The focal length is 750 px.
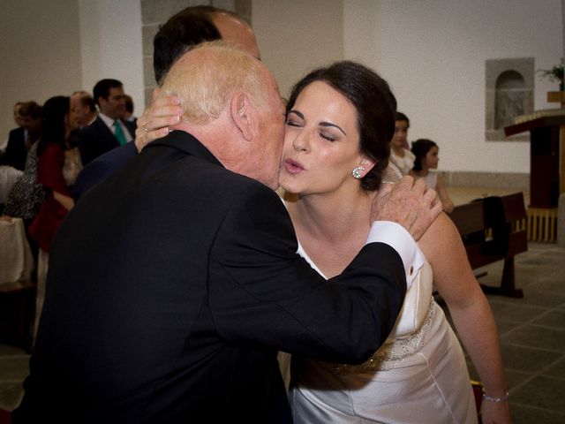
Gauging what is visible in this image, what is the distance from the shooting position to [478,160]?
13453mm

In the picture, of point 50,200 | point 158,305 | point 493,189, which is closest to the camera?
point 158,305

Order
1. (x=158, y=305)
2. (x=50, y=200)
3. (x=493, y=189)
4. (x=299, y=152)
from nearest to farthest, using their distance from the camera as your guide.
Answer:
(x=158, y=305)
(x=299, y=152)
(x=50, y=200)
(x=493, y=189)

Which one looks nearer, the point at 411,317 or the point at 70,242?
the point at 70,242

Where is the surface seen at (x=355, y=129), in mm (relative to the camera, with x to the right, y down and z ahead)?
(202, -229, 2076)

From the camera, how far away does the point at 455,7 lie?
523 inches

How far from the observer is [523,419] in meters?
3.77

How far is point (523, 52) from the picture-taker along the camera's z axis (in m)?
12.8

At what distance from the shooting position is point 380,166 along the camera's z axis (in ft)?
7.21

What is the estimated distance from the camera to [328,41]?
13352mm

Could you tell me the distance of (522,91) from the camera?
13266mm

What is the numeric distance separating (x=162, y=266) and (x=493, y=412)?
1.39m

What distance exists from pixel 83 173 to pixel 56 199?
2768 mm

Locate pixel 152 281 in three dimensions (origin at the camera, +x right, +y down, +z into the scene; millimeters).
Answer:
(-221, 118, 1269)

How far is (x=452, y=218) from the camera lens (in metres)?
5.70

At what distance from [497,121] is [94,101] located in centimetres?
894

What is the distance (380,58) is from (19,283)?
408 inches

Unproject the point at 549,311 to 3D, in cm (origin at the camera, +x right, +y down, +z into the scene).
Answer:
(208, 77, 581)

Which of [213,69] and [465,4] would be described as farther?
[465,4]

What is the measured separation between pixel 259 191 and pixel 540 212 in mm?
8145

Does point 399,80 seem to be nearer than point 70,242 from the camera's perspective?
No

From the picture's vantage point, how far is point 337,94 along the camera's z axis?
2.07 metres

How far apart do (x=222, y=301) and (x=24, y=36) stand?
12.0 m
